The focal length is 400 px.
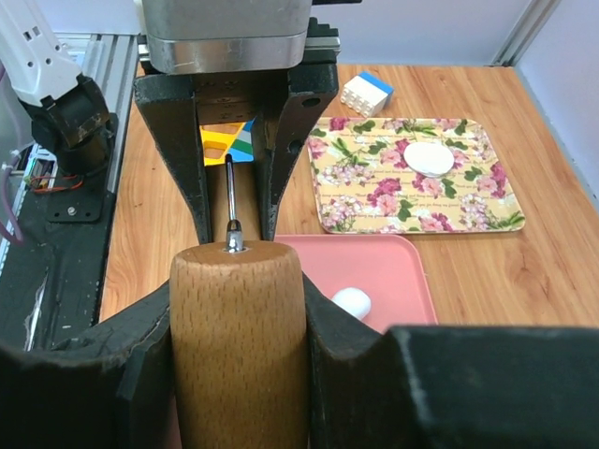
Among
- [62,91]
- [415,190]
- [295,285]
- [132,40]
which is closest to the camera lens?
[295,285]

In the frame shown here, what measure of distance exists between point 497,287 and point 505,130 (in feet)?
1.007

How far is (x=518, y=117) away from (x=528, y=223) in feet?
0.749

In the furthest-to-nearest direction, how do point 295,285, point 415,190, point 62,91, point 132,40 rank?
point 132,40
point 415,190
point 62,91
point 295,285

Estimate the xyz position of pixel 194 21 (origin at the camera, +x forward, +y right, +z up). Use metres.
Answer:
(0.092, -0.025, 0.048)

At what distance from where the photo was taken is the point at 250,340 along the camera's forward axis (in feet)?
0.272

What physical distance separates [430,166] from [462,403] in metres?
0.636

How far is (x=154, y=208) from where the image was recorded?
53.3 centimetres

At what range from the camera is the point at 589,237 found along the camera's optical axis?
0.615 meters

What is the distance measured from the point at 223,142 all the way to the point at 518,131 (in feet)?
1.641

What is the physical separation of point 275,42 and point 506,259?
1.832 feet

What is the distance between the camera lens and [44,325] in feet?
1.409

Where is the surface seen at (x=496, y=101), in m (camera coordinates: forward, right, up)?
(0.750, 0.350, 0.221)

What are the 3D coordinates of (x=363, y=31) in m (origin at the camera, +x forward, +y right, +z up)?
(0.766, 0.119, 0.364)

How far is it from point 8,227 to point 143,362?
54.4 cm

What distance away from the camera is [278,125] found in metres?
0.175

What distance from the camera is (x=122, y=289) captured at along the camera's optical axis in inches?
18.42

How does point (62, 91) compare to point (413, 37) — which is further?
point (413, 37)

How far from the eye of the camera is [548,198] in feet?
2.111

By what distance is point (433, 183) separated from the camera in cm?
62.1

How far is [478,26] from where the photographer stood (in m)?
0.789

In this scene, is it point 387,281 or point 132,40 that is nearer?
point 387,281

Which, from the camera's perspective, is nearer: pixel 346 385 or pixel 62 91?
pixel 346 385
